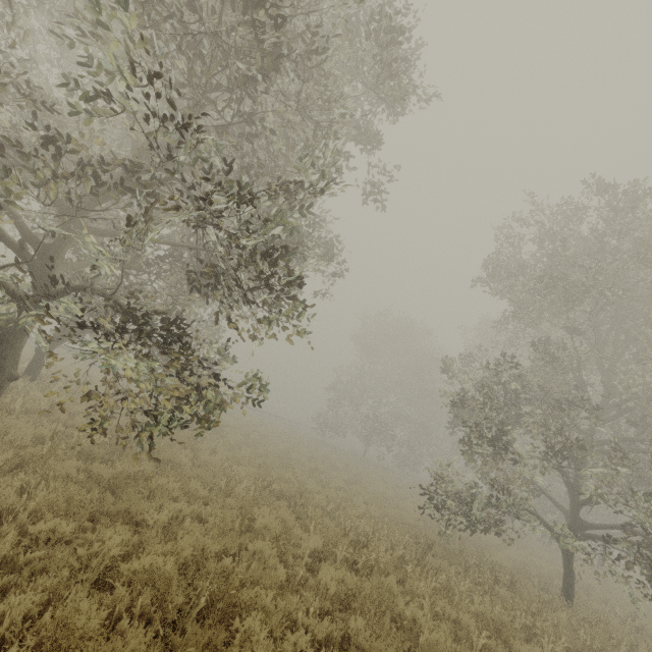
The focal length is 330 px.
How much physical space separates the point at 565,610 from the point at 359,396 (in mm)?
26244

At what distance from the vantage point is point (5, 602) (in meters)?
3.23

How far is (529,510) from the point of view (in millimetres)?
11078

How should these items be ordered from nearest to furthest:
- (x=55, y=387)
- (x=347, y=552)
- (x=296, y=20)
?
(x=296, y=20) → (x=347, y=552) → (x=55, y=387)

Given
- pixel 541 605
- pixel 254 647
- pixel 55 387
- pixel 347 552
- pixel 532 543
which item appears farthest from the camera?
pixel 532 543

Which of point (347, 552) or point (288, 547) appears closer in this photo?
point (288, 547)

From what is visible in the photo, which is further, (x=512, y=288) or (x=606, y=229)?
(x=512, y=288)

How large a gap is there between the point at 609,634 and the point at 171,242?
15.1 meters

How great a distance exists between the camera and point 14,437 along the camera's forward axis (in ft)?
21.8

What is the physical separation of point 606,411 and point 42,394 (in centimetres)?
1973

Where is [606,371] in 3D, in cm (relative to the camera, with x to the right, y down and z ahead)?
(1061, 171, 1232)

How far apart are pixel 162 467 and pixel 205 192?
7.54m

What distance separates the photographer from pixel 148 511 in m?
6.11

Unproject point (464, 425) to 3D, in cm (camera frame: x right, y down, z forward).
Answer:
(435, 313, 1027)

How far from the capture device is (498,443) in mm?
9344

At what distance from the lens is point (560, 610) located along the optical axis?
9.14 meters

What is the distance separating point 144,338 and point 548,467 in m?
11.3

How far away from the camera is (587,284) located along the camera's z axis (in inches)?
455

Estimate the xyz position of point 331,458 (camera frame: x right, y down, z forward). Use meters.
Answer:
(0.41, 9.77, 23.95)

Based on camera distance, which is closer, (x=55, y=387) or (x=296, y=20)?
(x=296, y=20)

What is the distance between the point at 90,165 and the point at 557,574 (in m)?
20.7

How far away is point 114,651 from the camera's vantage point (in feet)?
9.89
